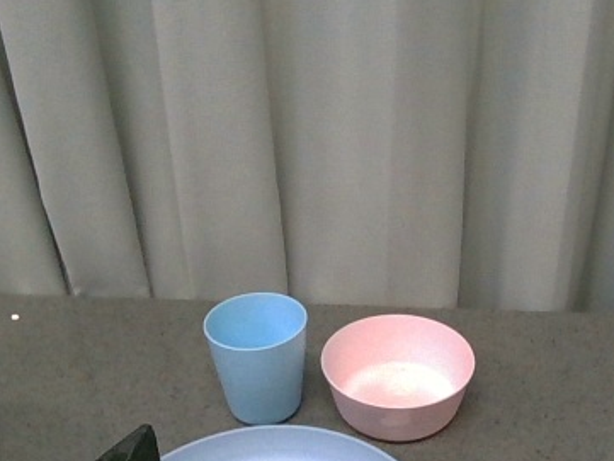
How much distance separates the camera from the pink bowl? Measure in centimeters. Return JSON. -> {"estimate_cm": 58.6}
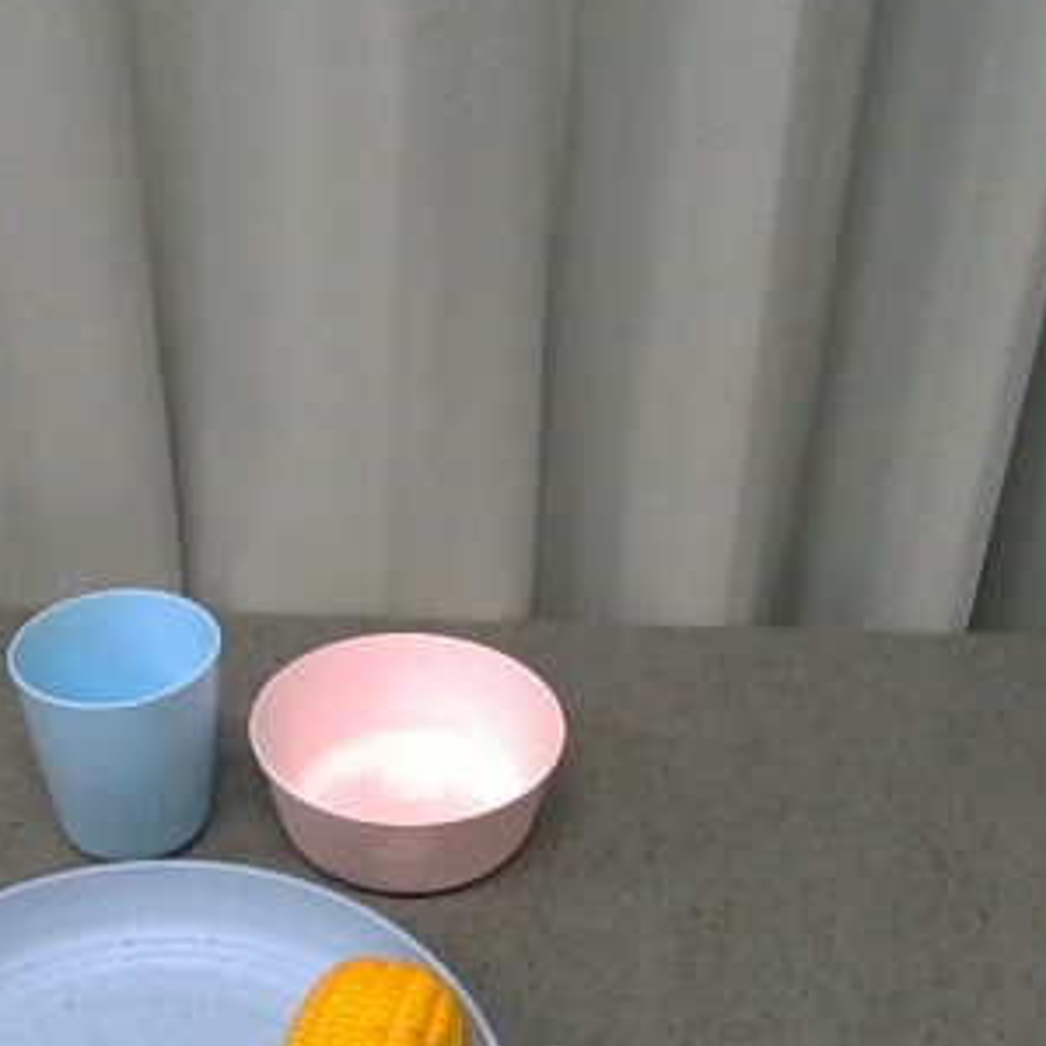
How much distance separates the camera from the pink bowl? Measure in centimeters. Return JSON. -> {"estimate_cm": 58.6}
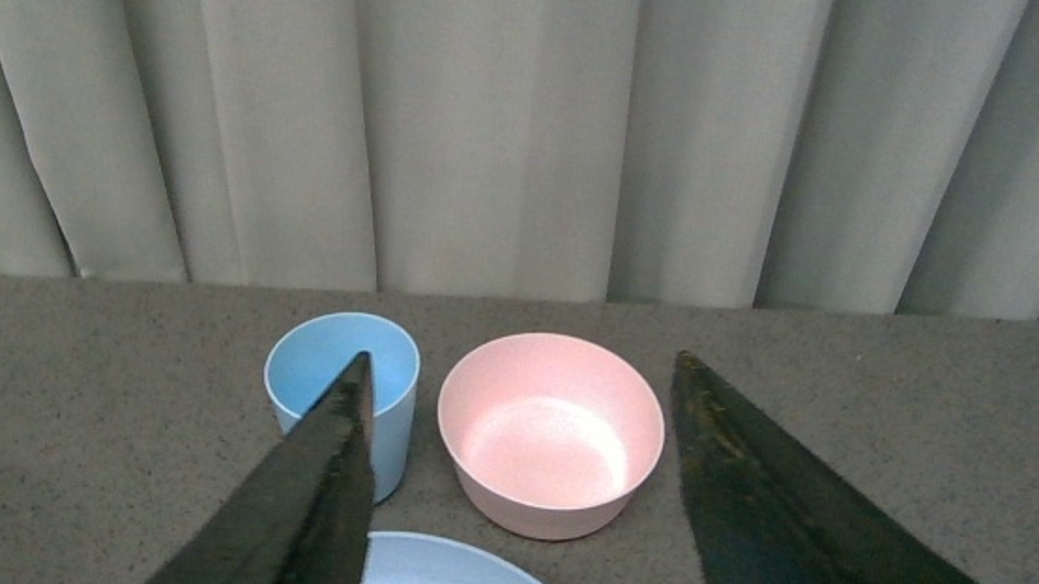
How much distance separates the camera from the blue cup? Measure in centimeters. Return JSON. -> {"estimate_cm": 40.3}
